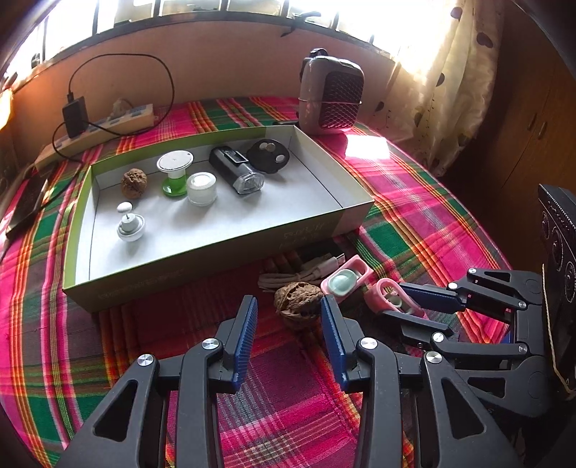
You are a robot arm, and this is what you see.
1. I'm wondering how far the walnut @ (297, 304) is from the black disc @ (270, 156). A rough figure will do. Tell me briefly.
Close to 162 millimetres.
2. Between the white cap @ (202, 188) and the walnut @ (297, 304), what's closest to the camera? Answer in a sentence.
The walnut is nearer the lens.
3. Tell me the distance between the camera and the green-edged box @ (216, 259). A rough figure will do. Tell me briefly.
Roughly 132 millimetres from the viewpoint.
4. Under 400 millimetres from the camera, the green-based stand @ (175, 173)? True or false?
true
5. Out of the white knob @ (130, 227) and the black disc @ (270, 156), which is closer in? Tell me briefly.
The white knob, it seems.
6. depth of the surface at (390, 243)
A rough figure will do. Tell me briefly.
Depth: 197 millimetres.
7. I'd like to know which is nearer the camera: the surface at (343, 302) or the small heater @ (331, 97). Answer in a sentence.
The nearer one is the surface at (343, 302).
